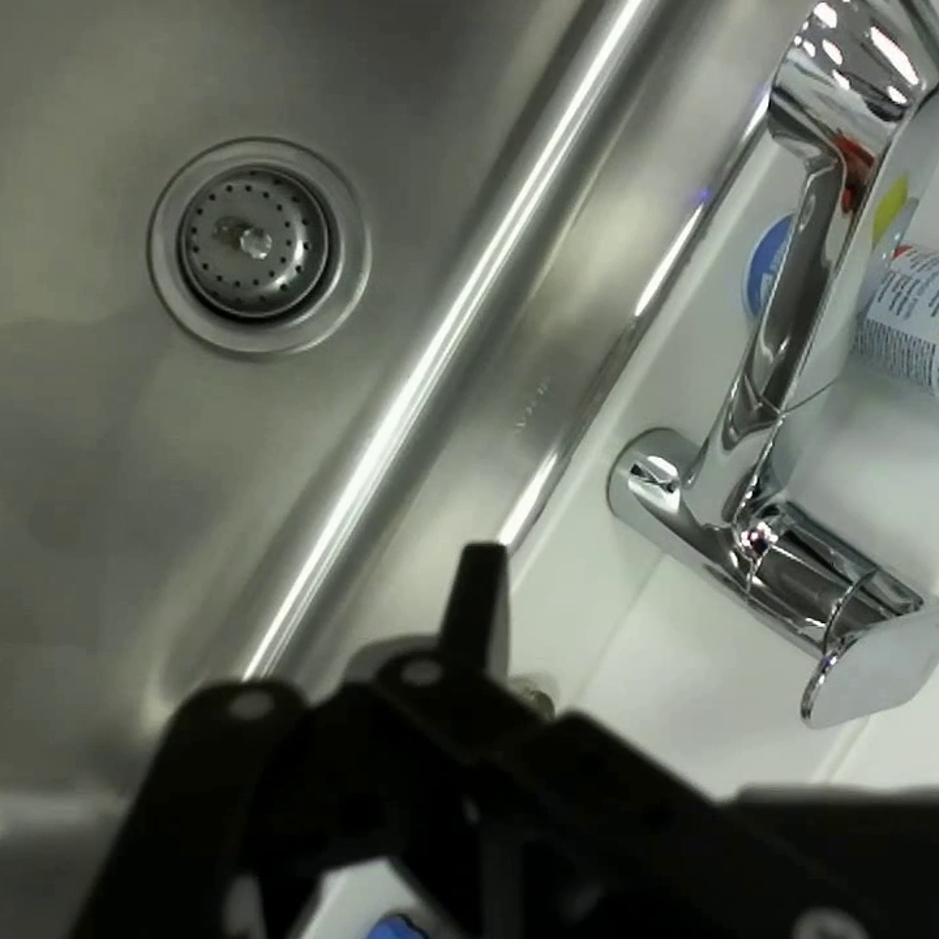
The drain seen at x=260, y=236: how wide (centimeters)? 11.2 centimeters
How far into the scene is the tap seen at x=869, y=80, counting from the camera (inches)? The camera is 11.8 inches from the tap seen at x=869, y=80.
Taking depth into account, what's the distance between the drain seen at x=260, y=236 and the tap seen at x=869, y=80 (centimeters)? They're about 34.6 centimeters apart.
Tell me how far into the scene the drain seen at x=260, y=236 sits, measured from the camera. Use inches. Estimated at 20.6 inches.
